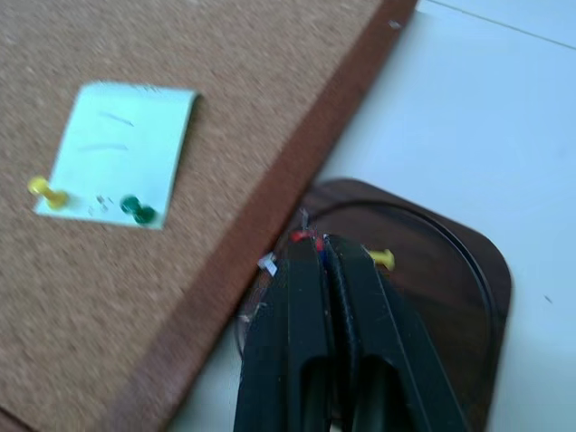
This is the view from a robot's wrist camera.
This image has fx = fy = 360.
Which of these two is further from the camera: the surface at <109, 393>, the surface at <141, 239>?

The surface at <141, 239>, it's more distant.

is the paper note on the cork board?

Yes, it's on the cork board.

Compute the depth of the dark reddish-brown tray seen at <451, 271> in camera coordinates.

Maybe 13.7 centimetres.

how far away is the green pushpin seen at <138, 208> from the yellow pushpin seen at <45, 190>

3.4 centimetres or so.

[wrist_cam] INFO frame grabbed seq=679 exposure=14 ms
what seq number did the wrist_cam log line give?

seq 679

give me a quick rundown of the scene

A cork board with a wooden frame fills the left side, with a pale green paper note pinned to it. A dark brown tray or container sits beside it on a white surface, with a few small colourful items in it. Dark gripper fingers reach in from the bottom over the container.

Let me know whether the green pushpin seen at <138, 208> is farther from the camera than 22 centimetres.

No.

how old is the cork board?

Can't tell its age from a photo.

